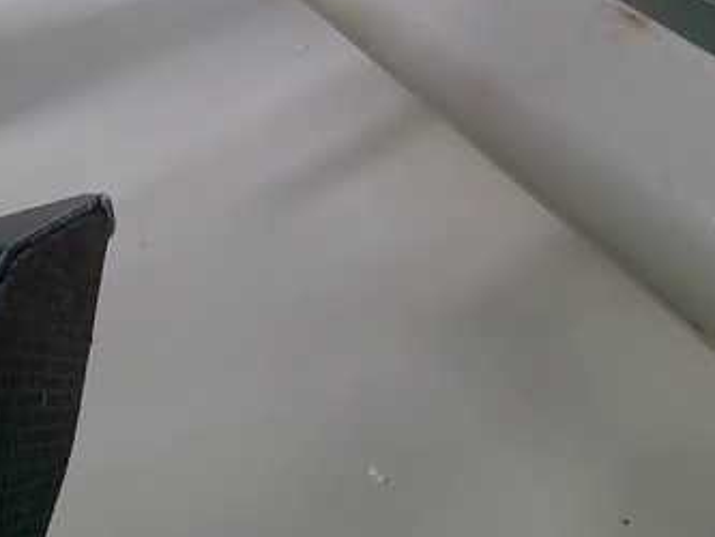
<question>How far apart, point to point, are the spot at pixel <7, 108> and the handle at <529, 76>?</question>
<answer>The 3D distance between the spot at pixel <7, 108> and the handle at <529, 76> comes to 27.1 centimetres.</answer>
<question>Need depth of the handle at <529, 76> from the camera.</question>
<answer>The handle at <529, 76> sits 9.7 centimetres from the camera.</answer>
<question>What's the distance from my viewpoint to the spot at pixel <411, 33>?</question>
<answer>The scene depth at the spot at pixel <411, 33> is 10.7 centimetres.</answer>
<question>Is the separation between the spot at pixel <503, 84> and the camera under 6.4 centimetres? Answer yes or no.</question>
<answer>no</answer>
